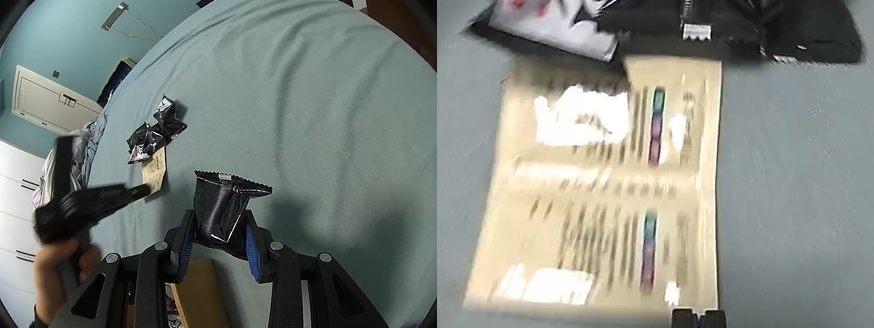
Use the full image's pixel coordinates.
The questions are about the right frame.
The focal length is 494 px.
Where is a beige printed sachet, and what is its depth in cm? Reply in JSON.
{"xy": [609, 203], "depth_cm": 16.3}
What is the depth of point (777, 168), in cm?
17.3
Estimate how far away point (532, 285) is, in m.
0.155
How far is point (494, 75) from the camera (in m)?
0.166
